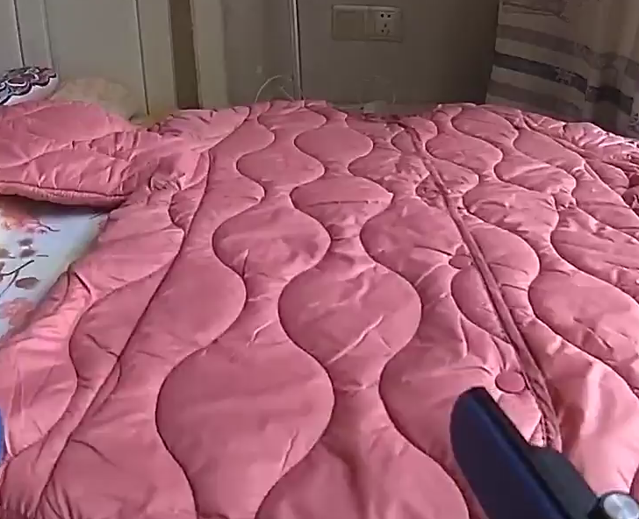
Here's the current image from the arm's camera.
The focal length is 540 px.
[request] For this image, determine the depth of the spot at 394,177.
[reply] 43.6 centimeters
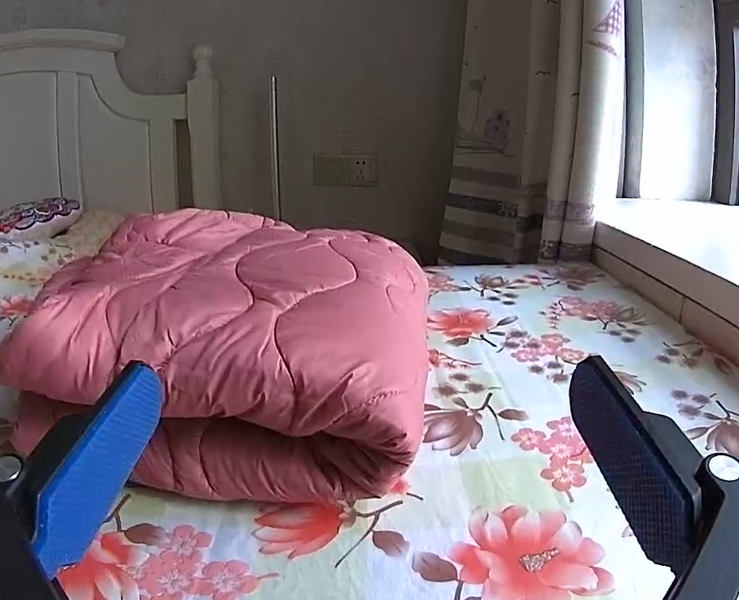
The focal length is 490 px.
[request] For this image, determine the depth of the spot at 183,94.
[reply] 120.6 centimeters
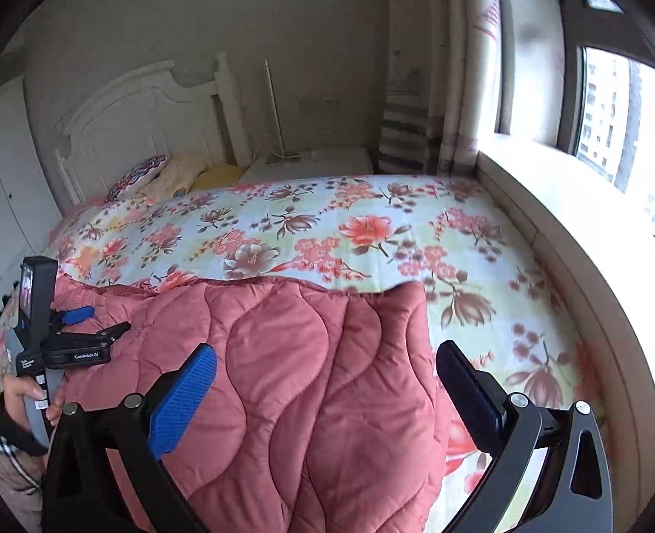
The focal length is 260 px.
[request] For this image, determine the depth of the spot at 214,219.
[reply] 44.3 centimeters
